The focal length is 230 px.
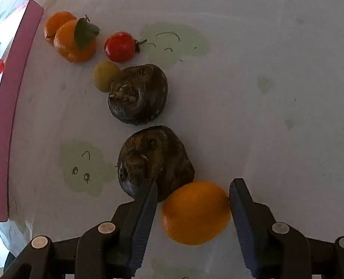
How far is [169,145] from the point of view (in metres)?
0.14

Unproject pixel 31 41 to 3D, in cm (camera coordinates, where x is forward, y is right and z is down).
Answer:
(25.2, -19.7, -12.8)

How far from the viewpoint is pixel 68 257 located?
0.07 metres

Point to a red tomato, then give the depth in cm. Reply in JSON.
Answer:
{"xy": [119, 46], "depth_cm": 16.7}

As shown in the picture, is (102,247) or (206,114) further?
(206,114)

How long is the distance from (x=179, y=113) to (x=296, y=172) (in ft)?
0.28

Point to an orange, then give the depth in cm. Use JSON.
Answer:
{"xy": [196, 212], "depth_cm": 10.7}

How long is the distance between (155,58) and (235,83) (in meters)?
0.07

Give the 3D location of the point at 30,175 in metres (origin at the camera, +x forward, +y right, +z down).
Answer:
(0.207, -0.149, 0.039)

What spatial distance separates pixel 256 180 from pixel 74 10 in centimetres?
27.0

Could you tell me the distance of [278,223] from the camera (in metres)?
0.08

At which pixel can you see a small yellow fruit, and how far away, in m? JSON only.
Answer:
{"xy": [105, 75], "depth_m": 0.170}

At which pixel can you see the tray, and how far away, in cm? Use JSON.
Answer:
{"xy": [11, 94], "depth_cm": 22.8}

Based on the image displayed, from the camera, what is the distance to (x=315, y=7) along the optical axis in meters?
0.13

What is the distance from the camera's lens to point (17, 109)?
9.32 inches

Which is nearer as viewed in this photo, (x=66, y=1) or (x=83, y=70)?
(x=83, y=70)

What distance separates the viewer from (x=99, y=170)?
0.572 ft

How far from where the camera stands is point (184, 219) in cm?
11.1

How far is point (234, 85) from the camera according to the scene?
0.15 metres

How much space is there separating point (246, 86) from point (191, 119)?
0.04 meters

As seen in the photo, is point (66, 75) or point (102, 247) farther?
point (66, 75)
